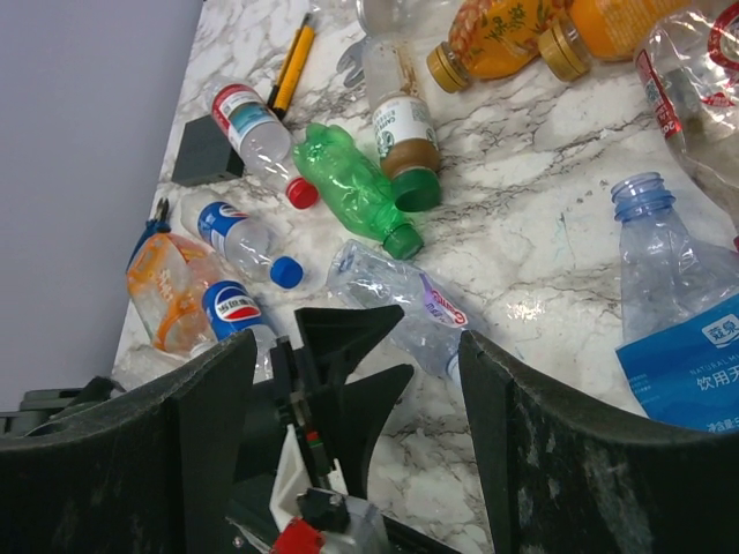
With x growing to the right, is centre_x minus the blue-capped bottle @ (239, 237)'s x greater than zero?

yes

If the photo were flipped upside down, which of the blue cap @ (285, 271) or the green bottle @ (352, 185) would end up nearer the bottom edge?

the green bottle

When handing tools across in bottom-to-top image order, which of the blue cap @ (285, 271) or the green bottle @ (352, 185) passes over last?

the green bottle

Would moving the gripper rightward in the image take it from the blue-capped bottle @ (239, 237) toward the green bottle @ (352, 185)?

yes

